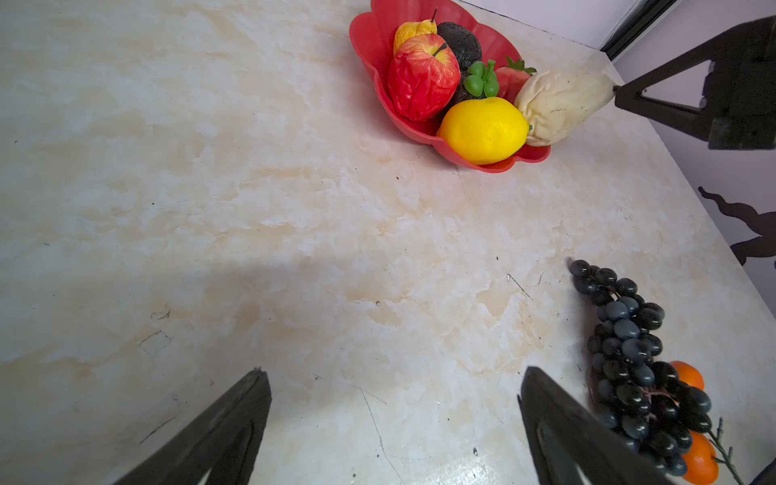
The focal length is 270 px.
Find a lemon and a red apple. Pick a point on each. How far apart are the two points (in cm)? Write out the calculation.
Lemon: at (483, 128), depth ≈ 24.5 cm
Red apple: at (424, 73), depth ≈ 25.8 cm
Gap in the image plane ≈ 7.5 cm
Depth gap = 25.8 − 24.5 = 1.3 cm
Straight-line distance = √(gap in the image plane² + depth gap²) = √(7.5² + 1.3²) = 7.6 cm
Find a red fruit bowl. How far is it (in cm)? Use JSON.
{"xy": [373, 27], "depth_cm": 28.8}
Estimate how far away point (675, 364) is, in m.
0.270
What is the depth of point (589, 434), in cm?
6.6
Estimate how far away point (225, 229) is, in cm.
20.0
